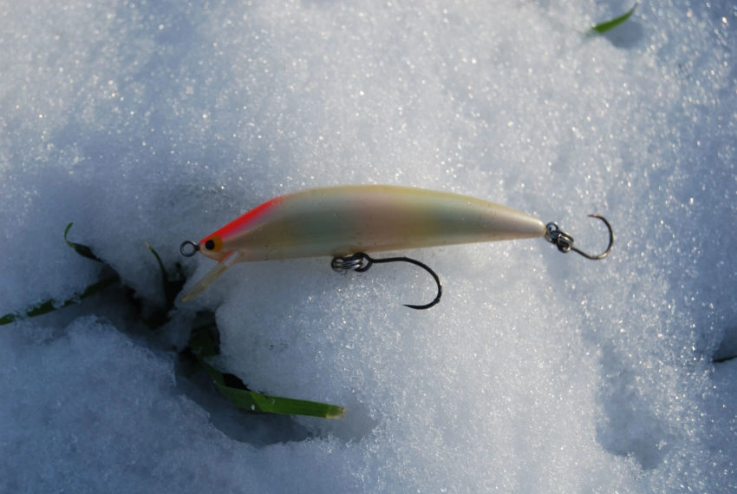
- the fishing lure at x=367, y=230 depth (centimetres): 22
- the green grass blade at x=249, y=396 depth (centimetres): 22
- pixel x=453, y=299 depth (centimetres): 23
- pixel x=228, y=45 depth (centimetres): 24
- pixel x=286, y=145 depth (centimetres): 23
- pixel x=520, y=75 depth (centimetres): 25
